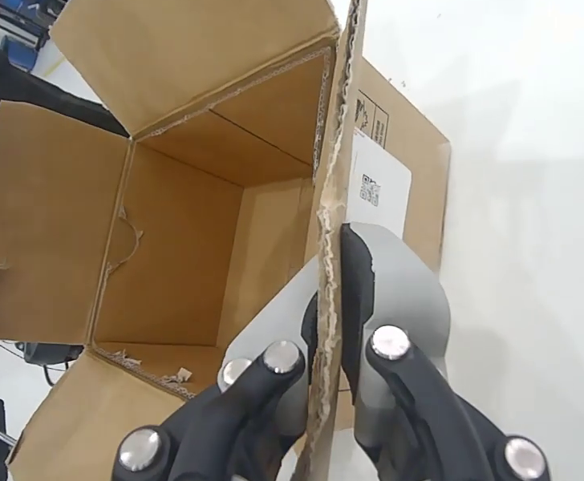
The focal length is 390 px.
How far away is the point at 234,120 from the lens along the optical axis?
13.05 inches

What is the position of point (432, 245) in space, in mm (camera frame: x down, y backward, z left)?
(4, -289, -107)

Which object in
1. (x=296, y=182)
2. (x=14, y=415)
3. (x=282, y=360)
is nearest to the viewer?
(x=282, y=360)

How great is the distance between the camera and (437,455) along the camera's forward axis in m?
0.061

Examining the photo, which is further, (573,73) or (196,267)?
(196,267)

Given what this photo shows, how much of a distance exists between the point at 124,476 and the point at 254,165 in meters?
0.370

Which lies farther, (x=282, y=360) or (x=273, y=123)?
(x=273, y=123)

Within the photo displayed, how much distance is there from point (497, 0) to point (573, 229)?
226 mm

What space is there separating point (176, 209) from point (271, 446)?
14.92 inches

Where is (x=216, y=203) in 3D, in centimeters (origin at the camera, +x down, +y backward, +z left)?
(-4.2, -46.5, 8.9)

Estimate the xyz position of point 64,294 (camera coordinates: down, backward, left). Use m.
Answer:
(0.048, -0.358, 0.201)

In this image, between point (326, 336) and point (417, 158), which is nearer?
point (326, 336)

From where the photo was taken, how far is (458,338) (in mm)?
290

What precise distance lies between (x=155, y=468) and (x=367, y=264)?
0.065 m

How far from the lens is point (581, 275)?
23.5 centimetres

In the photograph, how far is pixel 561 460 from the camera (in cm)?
22.0

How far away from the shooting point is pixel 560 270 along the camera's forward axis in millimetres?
246

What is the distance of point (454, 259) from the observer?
0.304 m

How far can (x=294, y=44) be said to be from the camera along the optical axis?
245 mm

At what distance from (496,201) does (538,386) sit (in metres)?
0.142

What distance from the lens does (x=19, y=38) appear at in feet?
16.477

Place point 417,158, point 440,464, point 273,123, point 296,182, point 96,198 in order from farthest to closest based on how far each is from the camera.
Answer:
1. point 296,182
2. point 96,198
3. point 273,123
4. point 417,158
5. point 440,464

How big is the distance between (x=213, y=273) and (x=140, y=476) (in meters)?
0.400
